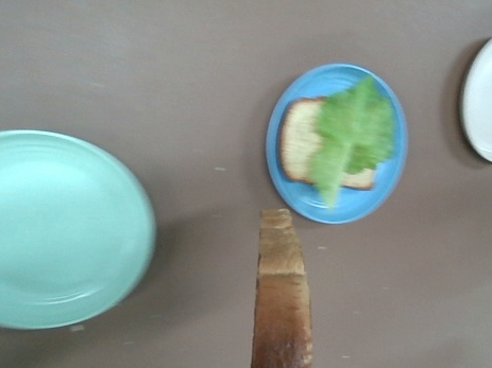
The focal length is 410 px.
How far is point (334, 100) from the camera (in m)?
0.49
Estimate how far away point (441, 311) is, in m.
0.72
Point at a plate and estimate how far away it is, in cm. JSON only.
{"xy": [58, 217], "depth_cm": 41.7}
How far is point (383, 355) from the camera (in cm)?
68.5
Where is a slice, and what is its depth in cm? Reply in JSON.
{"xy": [299, 138], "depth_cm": 49.5}
